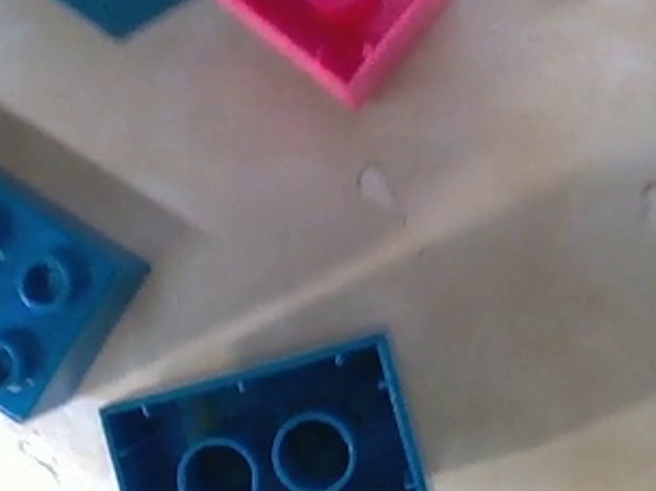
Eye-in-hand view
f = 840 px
pixel x=475, y=280 range from camera - 6.0 inches
estimated 3D distance, pixel x=60, y=396 to the upturned blue brick located at x=268, y=464 - 1.6 inches
the upturned blue brick located at x=268, y=464 z distance from camera - 5.5 inches
camera range to pixel x=289, y=176 - 6.2 inches
estimated depth of pixel x=60, y=396 - 6.0 inches
straight-line distance pixel x=289, y=176 to pixel x=475, y=280 - 1.5 inches
